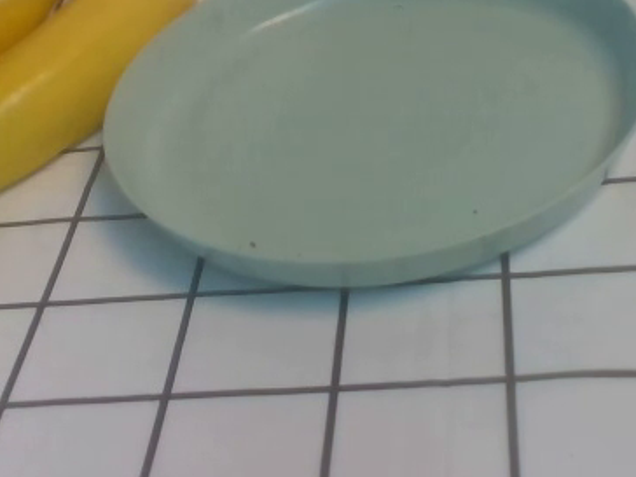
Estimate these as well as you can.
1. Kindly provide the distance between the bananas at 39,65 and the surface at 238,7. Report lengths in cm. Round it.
9
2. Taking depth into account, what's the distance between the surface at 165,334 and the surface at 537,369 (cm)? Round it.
11
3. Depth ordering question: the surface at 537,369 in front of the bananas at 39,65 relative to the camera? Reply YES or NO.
YES
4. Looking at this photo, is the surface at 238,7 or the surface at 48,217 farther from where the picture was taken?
surface at 238,7
